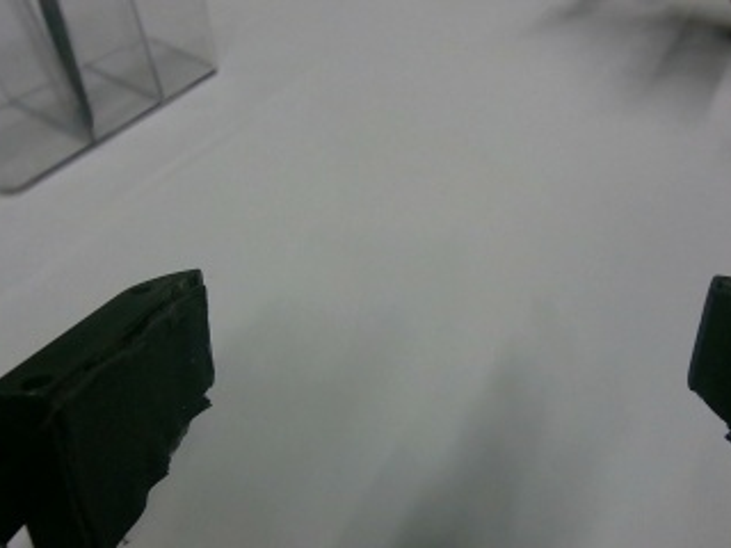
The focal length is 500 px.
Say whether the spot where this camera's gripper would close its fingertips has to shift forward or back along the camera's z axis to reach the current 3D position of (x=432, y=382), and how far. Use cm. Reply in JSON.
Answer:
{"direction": "forward", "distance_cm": 5.8}

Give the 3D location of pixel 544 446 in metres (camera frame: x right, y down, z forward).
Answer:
(0.059, 0.056, 0.157)

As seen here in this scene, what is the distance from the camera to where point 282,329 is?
0.181 meters

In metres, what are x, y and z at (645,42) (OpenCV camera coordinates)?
(0.197, -0.164, 0.333)

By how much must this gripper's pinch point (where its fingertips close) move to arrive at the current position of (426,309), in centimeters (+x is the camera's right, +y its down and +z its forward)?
(0.5, 0.6, 7.7)

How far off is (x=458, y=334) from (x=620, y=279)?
7.9 cm

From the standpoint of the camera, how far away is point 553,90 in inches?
11.40

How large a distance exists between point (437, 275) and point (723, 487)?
12.1 centimetres

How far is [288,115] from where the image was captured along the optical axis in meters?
0.260

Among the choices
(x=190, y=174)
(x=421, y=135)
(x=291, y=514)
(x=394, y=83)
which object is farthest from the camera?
(x=394, y=83)

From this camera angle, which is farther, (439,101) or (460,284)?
(439,101)

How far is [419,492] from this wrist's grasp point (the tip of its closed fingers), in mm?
68

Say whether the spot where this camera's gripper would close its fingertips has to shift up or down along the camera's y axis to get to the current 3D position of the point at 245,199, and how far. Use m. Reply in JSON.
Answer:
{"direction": "up", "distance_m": 0.040}

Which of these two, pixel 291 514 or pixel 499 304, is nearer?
pixel 291 514

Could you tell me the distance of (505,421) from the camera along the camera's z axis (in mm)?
162

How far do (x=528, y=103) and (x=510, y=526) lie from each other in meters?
0.226

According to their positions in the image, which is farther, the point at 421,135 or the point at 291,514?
the point at 421,135

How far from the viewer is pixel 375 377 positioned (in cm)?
17.1

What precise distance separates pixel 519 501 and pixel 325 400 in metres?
0.068

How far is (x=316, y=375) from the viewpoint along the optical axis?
170 mm

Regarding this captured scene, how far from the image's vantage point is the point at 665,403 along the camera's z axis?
0.168 metres

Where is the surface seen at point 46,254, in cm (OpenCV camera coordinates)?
(-12.1, -0.7, 19.8)

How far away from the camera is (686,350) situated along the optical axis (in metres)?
0.182

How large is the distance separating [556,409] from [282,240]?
124 mm

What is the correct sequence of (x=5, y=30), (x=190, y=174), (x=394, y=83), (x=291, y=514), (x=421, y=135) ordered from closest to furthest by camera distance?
(x=291, y=514), (x=5, y=30), (x=190, y=174), (x=421, y=135), (x=394, y=83)

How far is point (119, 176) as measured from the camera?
0.227 m

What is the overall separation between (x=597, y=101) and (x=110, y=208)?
0.870ft
